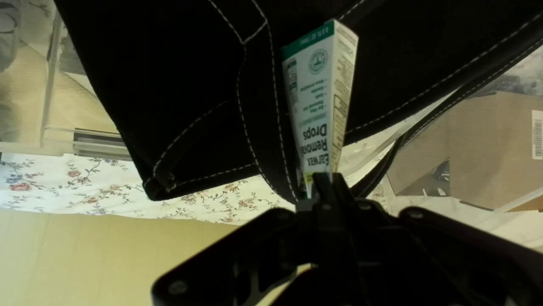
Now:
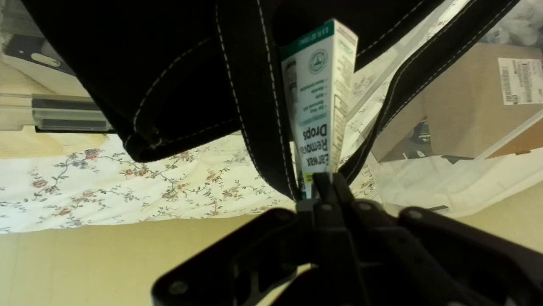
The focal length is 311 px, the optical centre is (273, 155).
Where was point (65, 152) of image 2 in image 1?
hidden
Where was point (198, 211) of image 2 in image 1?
[213, 216]
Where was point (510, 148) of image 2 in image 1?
[533, 205]
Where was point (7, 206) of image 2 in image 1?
[43, 190]
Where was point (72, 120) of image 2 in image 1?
[105, 152]
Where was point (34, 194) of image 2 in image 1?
[68, 183]
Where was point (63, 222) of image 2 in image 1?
[89, 209]
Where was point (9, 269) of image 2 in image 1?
[37, 244]
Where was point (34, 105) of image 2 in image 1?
[75, 139]
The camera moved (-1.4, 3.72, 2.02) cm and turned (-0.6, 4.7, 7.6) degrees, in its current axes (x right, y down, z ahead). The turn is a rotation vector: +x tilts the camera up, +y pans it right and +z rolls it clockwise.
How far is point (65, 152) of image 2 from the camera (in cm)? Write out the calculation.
Match in image 1: hidden, so can't triangulate
Estimated depth: about 55.3 cm
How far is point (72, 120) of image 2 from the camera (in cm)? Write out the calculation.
Match in image 1: (105, 152)
Lens distortion: small
With the camera's turn undone = (105, 152) rotated by (0.6, -4.7, -7.6) degrees = (71, 174)
Parallax in y = 174 - 120 = 54 px
Pixels from centre = 174 - 155 = 19 px
Depth = (focal length * move down - pixels from centre * move ahead) / parallax = (311 * 3.72 - 19 * 2.02) / 54 = (1156.92 - 38.38) / 54 = 1118.54 / 54 = 20.7 cm
